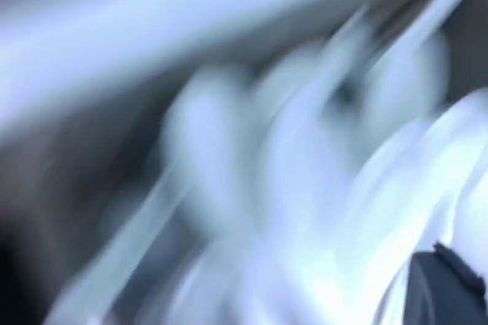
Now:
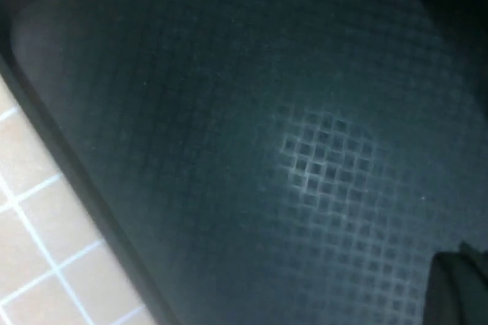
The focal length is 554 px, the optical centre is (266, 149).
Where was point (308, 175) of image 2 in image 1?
out of view
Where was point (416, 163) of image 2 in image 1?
out of view
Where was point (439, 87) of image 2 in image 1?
out of view
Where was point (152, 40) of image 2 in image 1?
out of view
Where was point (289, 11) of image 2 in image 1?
out of view
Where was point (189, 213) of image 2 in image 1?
out of view
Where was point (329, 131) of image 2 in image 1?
out of view
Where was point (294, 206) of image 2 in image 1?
out of view
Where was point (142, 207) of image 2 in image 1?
out of view
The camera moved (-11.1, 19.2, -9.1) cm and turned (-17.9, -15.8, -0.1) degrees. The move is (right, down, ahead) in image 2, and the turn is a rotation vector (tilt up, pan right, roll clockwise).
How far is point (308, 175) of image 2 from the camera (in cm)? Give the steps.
Match in image 1: out of view, so can't triangulate
Estimated depth ≈ 37.1 cm
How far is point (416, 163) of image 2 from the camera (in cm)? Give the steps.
Match in image 1: out of view, so can't triangulate
Estimated depth ≈ 38.4 cm
